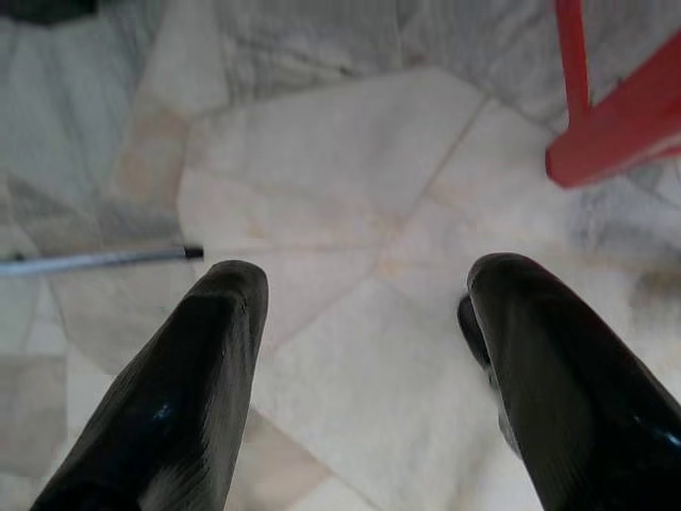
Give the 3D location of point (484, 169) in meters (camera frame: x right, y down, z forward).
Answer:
(0.203, -0.127, 0.641)

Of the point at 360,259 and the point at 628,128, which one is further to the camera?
the point at 360,259

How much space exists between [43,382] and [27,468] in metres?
0.197

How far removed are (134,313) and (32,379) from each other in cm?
29.3

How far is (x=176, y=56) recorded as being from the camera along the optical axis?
77.2 cm

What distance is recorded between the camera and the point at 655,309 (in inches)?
24.07

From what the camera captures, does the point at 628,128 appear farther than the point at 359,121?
No

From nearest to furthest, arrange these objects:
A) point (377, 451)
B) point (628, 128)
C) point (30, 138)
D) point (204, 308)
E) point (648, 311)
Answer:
point (204, 308)
point (628, 128)
point (648, 311)
point (377, 451)
point (30, 138)

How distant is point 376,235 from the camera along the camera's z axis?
26.89 inches

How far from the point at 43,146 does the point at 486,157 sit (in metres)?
0.838

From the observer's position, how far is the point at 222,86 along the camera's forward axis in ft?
2.414

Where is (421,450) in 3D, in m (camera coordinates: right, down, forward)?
(0.119, 0.309, 0.691)

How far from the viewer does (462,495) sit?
26.84 inches

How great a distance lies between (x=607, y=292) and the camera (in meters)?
0.622

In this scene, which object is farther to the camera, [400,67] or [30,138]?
[30,138]

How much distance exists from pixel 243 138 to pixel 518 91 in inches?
17.10

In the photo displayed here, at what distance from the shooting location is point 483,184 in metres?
0.643

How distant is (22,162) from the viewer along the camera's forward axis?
0.863 meters

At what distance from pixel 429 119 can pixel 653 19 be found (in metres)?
0.314

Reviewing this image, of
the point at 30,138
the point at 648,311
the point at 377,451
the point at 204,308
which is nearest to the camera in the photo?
the point at 204,308

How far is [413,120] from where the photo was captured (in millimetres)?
658

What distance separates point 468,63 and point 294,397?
1.952ft

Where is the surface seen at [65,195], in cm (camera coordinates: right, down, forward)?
(-54.9, -11.9, 84.2)
